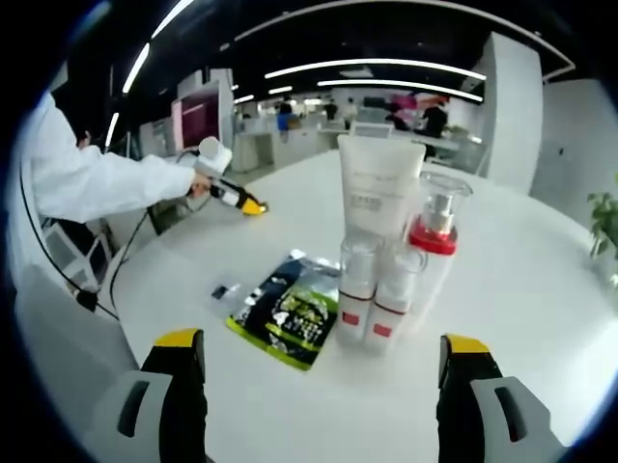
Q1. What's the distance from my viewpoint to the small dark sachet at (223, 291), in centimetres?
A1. 25.6 centimetres

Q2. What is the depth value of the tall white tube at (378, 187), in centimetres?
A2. 13.3 centimetres

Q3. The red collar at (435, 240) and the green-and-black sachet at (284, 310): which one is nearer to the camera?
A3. the red collar

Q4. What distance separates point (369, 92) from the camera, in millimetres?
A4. 3020 millimetres

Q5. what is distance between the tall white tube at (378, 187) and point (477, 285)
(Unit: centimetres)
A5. 24.8 centimetres

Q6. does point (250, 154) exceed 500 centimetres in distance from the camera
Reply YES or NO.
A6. NO

